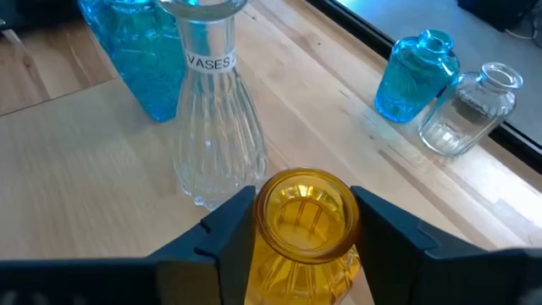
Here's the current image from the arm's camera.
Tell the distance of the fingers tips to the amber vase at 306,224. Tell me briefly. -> The amber vase at 306,224 sits 10 millimetres from the gripper's fingertips.
